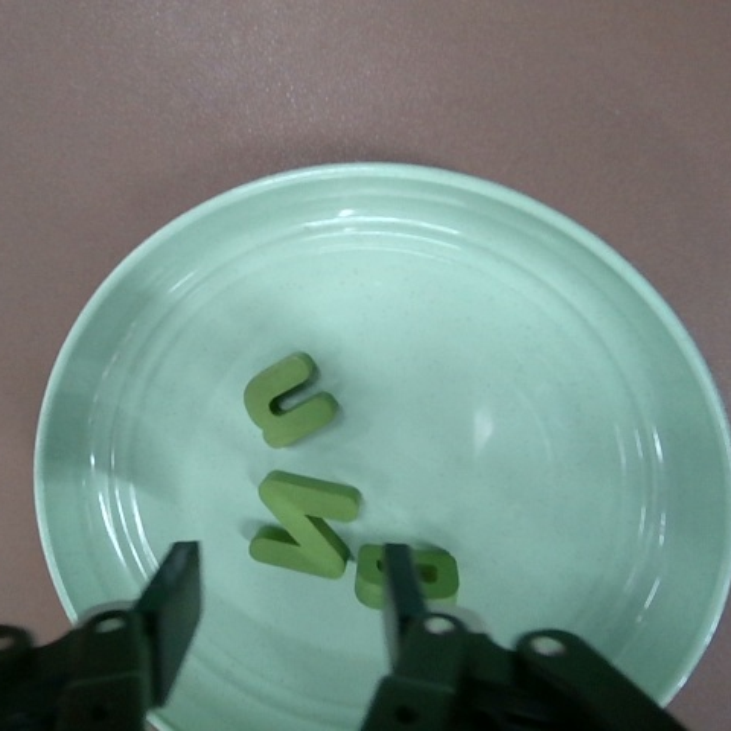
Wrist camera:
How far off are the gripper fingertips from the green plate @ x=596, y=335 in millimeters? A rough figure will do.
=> 111 mm.
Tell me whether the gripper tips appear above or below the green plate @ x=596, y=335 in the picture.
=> Below.
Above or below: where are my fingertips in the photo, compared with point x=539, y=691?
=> Above.
